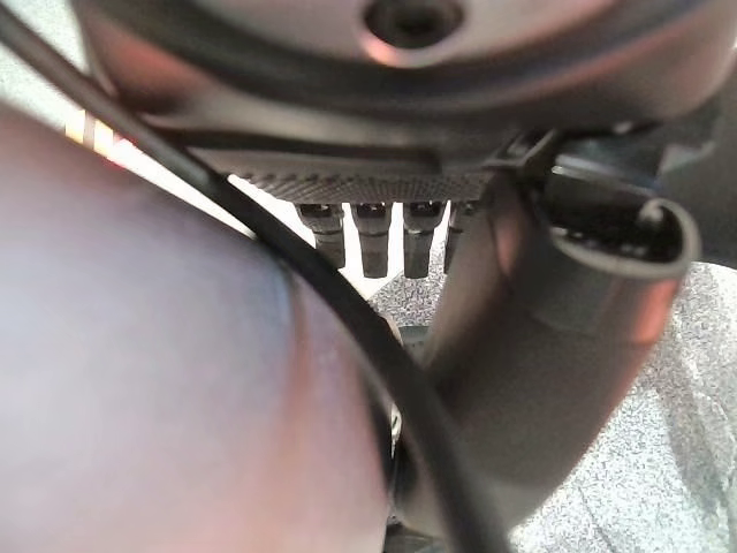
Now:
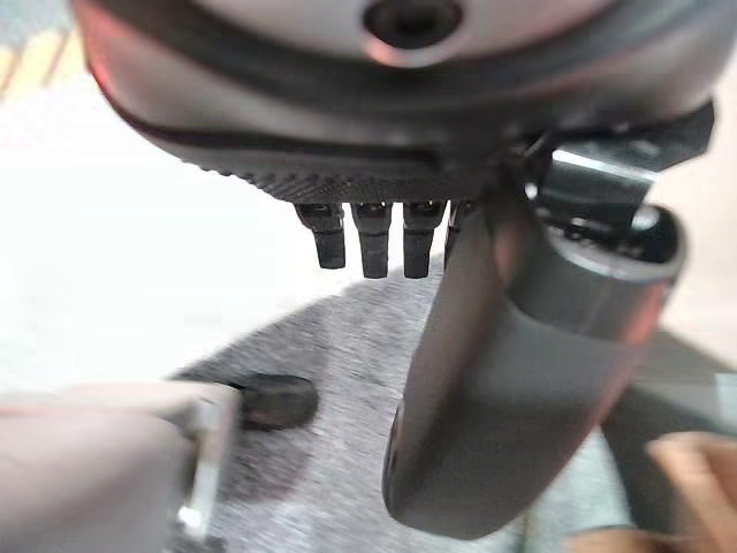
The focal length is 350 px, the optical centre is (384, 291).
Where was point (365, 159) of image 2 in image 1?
on the gripper
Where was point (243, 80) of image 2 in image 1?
on the gripper
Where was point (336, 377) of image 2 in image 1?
hidden
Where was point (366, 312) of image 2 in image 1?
hidden
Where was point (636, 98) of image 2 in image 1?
on the gripper
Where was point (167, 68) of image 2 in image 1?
on the gripper
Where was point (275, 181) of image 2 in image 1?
on the gripper
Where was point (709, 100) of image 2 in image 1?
on the gripper
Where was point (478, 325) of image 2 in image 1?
on the gripper
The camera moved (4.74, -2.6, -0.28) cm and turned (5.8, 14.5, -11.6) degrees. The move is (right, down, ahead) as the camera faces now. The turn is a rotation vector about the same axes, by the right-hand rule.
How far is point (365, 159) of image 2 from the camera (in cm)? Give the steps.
Match in image 1: it moves with the camera, so can't triangulate
Estimated depth ~ 6.1 cm
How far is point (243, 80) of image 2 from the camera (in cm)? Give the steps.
Match in image 1: it moves with the camera, so can't triangulate
Estimated depth ~ 4.8 cm
